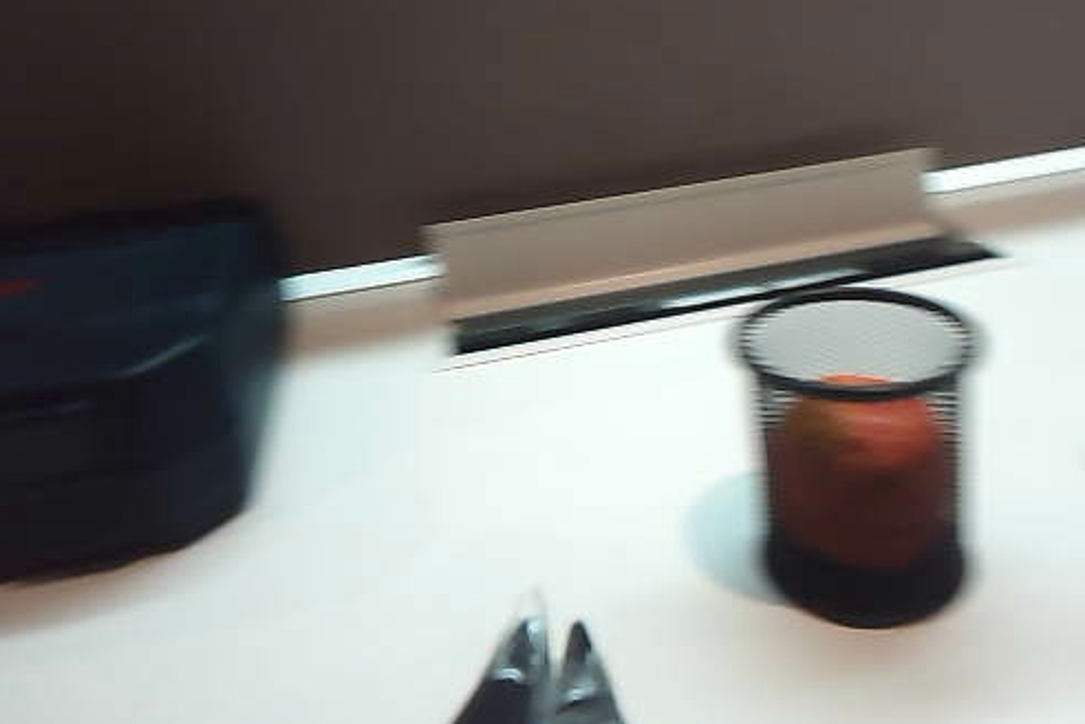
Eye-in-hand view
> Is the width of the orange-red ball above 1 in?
Yes.
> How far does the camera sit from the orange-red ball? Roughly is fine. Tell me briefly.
Somewhere near 14 in.
